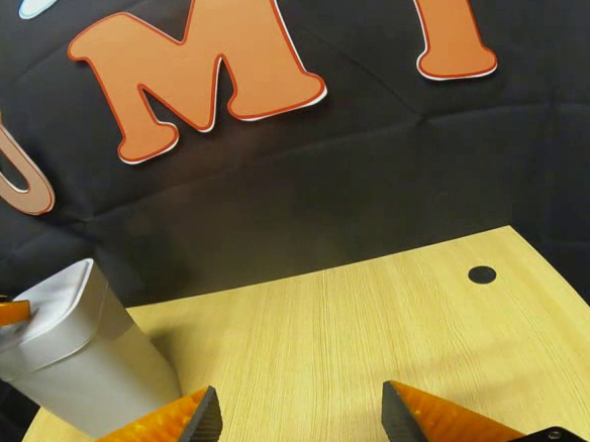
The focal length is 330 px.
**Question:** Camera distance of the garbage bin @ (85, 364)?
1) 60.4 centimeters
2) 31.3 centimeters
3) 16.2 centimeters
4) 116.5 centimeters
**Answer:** 2) 31.3 centimeters

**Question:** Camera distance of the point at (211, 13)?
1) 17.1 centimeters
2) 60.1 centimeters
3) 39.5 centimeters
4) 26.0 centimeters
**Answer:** 3) 39.5 centimeters

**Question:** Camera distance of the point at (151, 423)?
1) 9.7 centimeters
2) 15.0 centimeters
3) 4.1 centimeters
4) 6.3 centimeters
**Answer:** 1) 9.7 centimeters

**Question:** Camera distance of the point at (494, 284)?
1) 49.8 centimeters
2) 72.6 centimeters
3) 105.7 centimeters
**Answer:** 1) 49.8 centimeters

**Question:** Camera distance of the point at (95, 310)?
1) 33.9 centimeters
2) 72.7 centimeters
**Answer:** 1) 33.9 centimeters

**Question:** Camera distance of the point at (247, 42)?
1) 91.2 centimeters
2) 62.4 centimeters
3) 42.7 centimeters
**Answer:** 3) 42.7 centimeters

